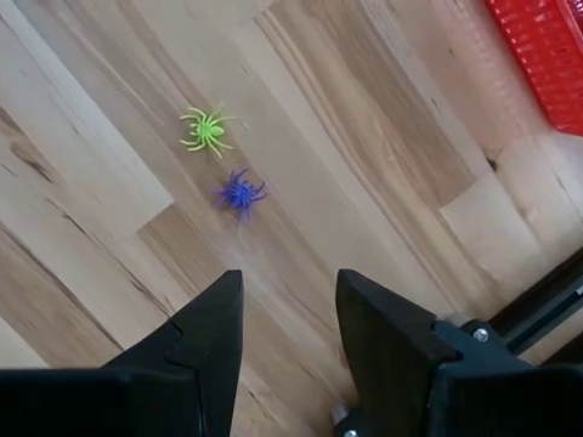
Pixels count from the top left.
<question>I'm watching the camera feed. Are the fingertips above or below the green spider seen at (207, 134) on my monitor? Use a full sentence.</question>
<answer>In the image, the fingertips are below the green spider seen at (207, 134).</answer>
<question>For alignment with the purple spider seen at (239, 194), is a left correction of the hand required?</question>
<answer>yes</answer>
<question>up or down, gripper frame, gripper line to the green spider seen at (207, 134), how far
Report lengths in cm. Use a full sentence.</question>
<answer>Relative to where the jaws point in the wrist view, the green spider seen at (207, 134) is 1.9 cm up.</answer>
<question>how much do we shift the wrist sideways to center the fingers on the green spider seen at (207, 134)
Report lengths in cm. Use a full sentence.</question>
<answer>Measured left/right from the fingertips, the green spider seen at (207, 134) sits 4.2 cm left.</answer>
